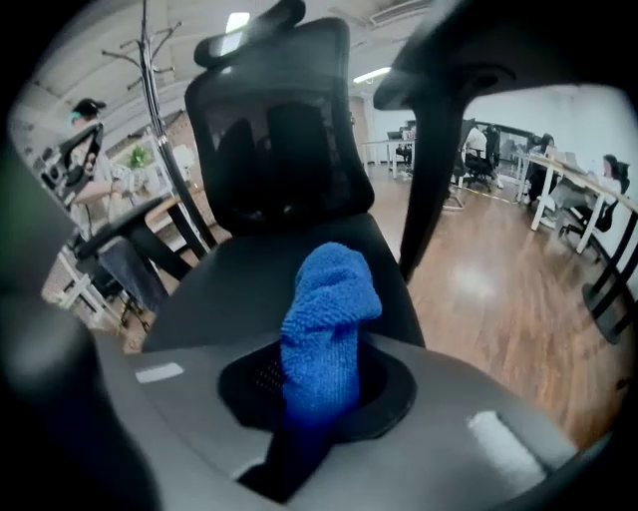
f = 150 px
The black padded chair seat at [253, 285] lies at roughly 0.249 m from the camera.
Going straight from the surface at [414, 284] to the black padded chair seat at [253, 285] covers 0.849 m.
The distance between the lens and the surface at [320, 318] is 0.065 m.
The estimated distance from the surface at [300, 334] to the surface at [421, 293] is 0.883 m.
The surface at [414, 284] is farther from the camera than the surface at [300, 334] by 0.712 m.
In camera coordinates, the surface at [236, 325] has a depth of 0.188 m.
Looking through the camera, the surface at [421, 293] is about 0.724 m away.
